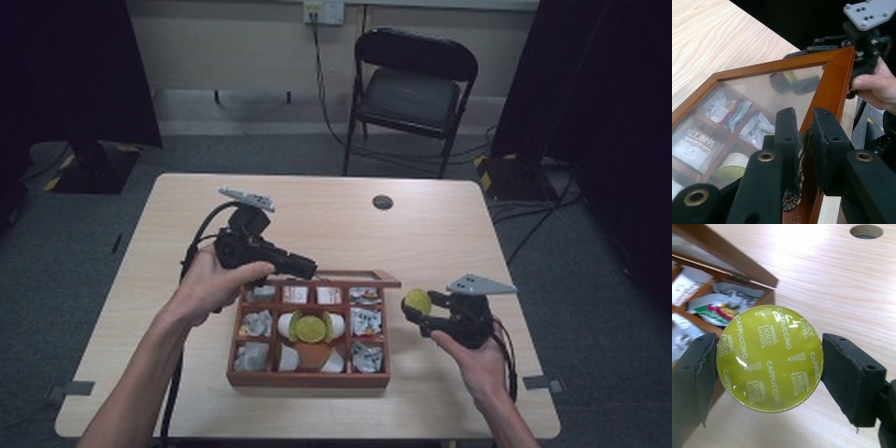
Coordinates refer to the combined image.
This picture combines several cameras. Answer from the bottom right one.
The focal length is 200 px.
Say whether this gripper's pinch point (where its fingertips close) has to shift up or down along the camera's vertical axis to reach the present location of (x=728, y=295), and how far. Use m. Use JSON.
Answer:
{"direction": "up", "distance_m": 0.049}

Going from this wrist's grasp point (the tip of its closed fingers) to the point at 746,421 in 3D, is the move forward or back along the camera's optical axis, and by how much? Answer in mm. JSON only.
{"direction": "forward", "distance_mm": 60}

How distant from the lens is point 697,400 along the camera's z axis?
0.067m

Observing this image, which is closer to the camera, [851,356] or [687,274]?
[851,356]

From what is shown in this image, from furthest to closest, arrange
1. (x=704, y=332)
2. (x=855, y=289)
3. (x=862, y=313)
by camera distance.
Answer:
1. (x=855, y=289)
2. (x=862, y=313)
3. (x=704, y=332)

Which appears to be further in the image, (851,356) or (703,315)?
(703,315)

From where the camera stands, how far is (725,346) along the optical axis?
93 millimetres

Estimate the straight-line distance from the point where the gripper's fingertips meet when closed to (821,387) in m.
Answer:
0.099

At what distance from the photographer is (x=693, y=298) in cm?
18.5

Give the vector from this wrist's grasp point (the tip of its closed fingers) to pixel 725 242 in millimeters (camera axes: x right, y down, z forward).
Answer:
(-28, -70, 16)

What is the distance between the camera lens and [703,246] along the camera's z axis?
0.394 ft

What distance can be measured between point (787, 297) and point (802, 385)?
0.603 ft

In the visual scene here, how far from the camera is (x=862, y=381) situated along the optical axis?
7.5cm

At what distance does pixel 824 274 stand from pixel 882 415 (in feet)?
0.790

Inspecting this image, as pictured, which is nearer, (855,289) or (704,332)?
(704,332)

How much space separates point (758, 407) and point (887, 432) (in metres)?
0.048

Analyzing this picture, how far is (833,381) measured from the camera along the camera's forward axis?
9.3 cm

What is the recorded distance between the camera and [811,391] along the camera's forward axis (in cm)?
9.4

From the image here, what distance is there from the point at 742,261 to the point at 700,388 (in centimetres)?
10.4

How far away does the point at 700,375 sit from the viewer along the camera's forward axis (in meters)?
0.070

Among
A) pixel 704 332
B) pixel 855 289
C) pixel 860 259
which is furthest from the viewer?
pixel 860 259

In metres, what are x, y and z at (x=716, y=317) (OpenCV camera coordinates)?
(-0.062, -0.017, 0.177)

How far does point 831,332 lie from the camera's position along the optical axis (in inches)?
9.00

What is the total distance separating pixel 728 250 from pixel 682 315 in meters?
0.077

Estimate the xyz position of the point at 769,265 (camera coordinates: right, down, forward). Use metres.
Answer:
(-0.022, -0.105, 0.303)

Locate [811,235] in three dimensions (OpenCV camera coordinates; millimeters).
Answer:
(45, -169, 352)

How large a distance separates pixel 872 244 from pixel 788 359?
0.312 m
